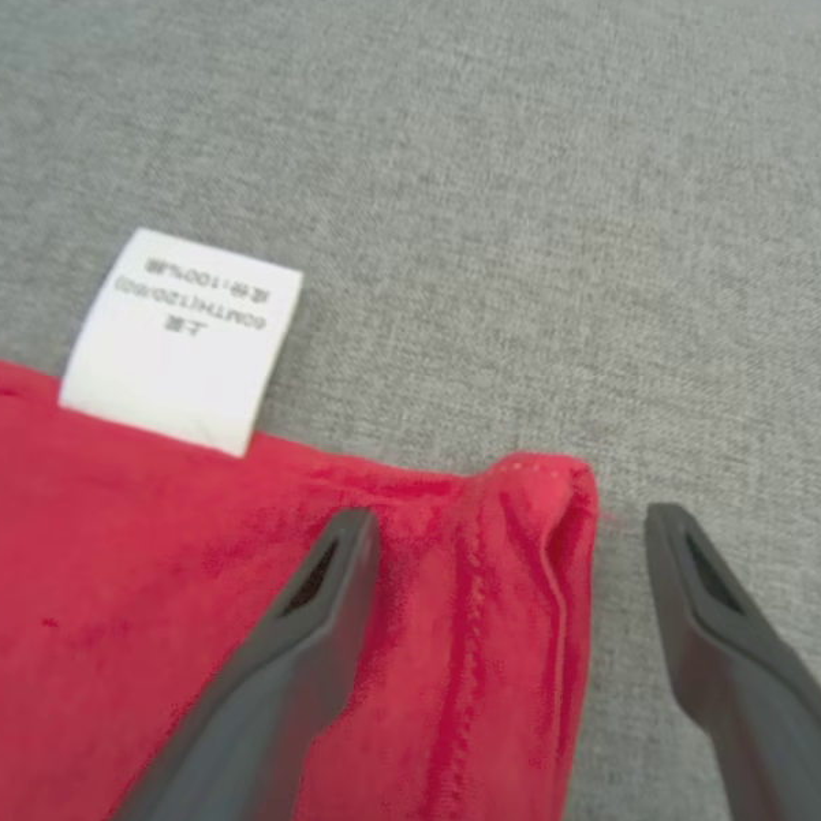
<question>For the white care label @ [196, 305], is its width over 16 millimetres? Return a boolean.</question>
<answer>True</answer>
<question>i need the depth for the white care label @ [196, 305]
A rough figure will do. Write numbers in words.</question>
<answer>One hundred five millimetres</answer>
